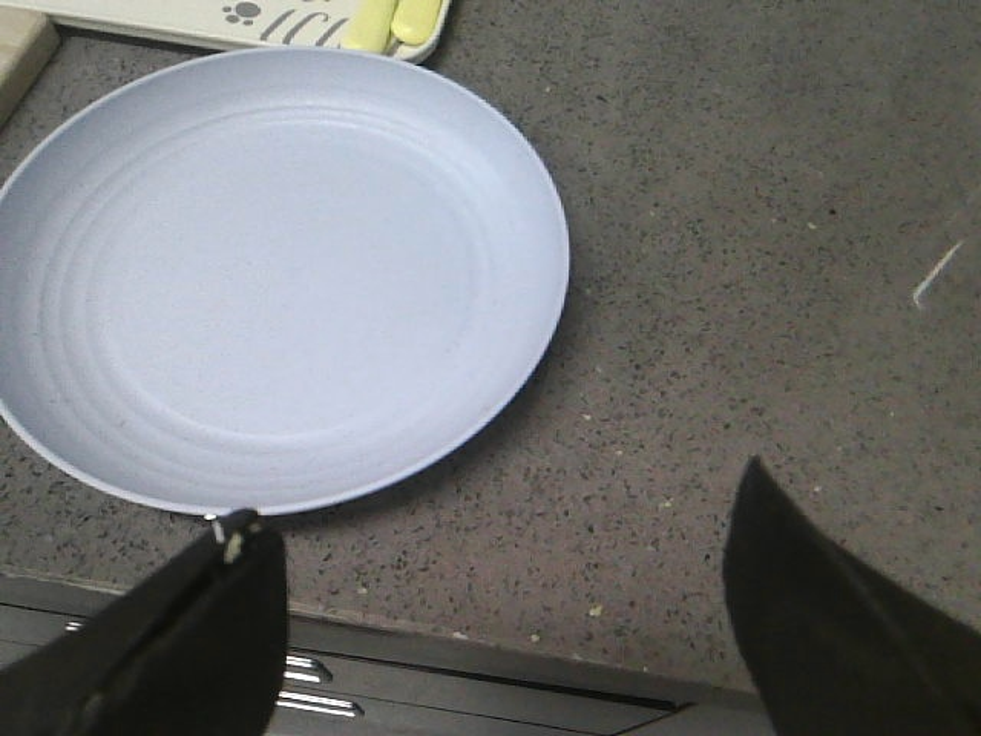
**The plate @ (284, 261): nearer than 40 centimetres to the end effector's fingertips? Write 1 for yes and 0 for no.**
1

